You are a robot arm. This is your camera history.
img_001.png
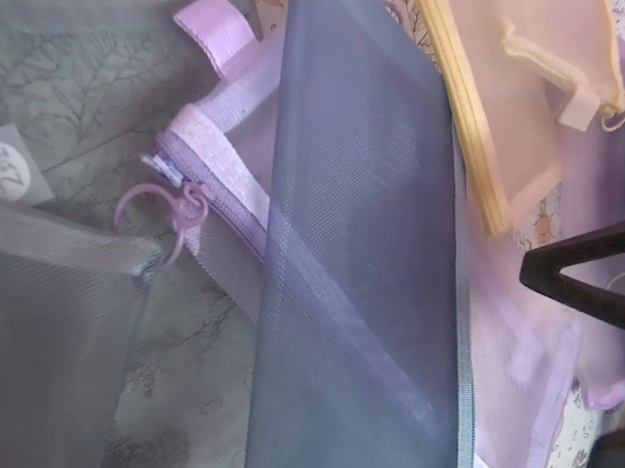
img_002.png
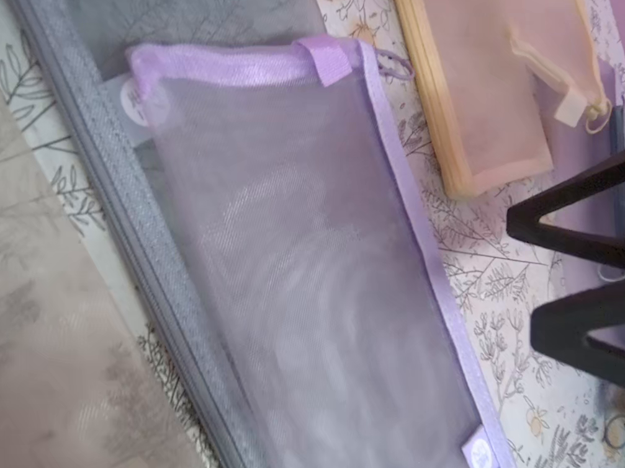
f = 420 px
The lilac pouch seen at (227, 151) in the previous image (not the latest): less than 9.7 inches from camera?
yes

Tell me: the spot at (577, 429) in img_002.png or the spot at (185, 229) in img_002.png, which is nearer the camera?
The spot at (185, 229) in img_002.png is closer.

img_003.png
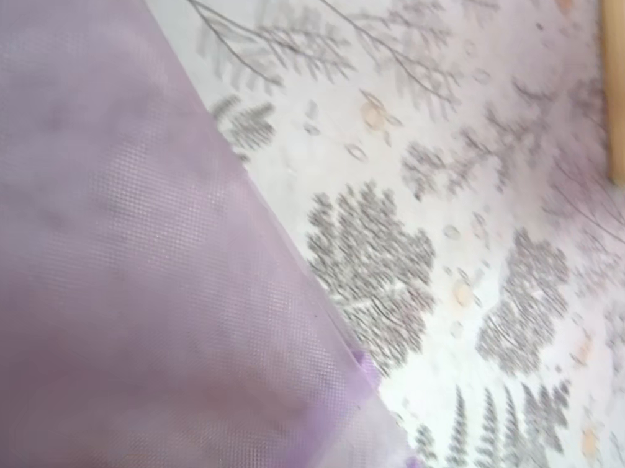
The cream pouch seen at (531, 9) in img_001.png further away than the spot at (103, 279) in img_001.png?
yes

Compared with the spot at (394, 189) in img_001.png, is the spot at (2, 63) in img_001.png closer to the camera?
yes

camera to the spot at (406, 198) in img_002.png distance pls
Maybe 8.4 inches.

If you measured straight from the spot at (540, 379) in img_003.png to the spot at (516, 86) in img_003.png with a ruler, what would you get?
Around 4.9 inches, point to point.

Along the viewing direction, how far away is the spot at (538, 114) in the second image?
Somewhere near 11.9 inches.

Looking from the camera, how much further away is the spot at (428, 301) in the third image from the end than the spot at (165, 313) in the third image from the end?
The spot at (428, 301) in the third image from the end is farther by 1.6 inches.

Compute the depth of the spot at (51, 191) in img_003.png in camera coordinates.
Roughly 3.5 inches from the viewpoint.

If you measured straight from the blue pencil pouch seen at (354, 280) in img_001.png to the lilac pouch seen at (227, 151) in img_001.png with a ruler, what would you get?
I'd say 2.4 inches.

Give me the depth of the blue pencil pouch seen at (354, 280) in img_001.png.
5.8 inches or so.

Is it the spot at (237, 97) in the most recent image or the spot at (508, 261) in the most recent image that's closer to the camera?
The spot at (237, 97) in the most recent image is the nearer one.

